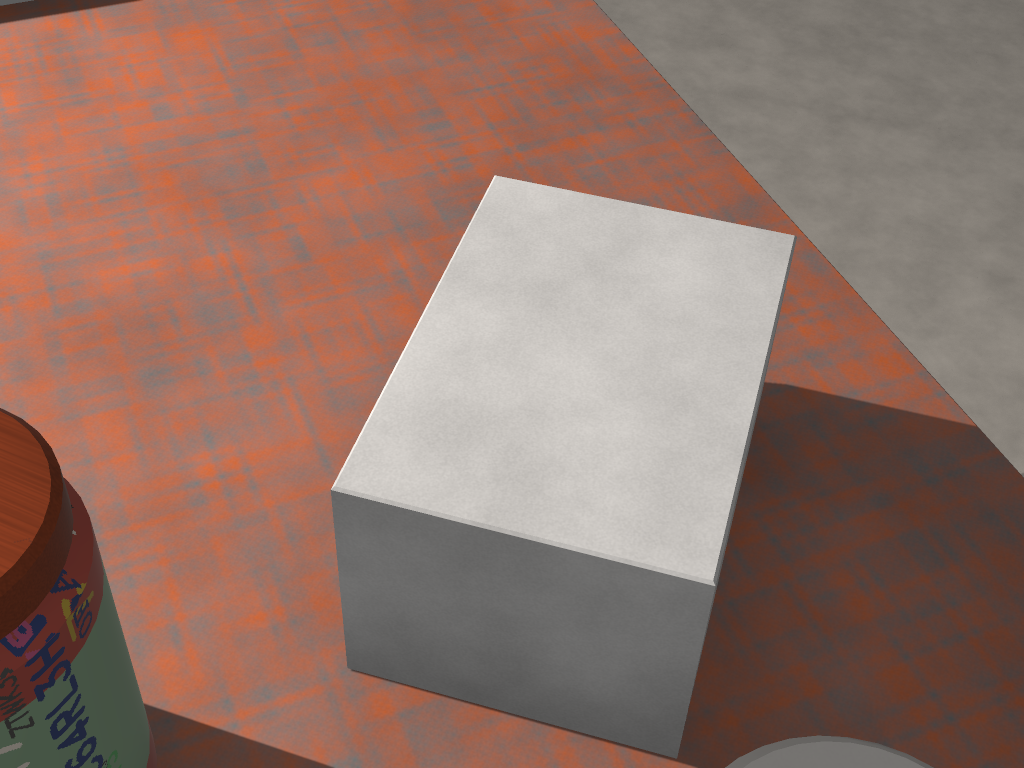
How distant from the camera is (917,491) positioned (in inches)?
17.42

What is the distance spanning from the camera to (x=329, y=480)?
43.8 centimetres

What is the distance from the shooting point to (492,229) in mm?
407

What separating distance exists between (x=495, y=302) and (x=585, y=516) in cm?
8.1

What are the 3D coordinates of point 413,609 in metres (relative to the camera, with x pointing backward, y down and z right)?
(-0.357, 0.059, -0.026)

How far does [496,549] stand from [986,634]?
0.165 metres

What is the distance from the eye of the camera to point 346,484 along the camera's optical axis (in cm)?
33.3

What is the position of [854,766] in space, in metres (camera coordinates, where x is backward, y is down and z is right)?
(-0.331, 0.093, 0.083)

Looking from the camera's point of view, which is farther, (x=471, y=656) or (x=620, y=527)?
(x=471, y=656)

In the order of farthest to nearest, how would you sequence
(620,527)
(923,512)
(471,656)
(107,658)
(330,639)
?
(923,512), (330,639), (471,656), (620,527), (107,658)

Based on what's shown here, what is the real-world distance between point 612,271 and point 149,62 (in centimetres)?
31.1

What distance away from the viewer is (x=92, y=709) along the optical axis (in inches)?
11.89

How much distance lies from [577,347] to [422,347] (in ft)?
0.138

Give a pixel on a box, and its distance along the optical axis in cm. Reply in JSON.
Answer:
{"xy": [562, 462], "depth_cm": 34.1}

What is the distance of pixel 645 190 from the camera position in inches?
21.85

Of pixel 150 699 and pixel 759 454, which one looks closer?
pixel 150 699

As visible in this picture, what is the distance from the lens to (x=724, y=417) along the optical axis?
0.354 meters

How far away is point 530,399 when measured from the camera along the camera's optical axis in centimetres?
35.6
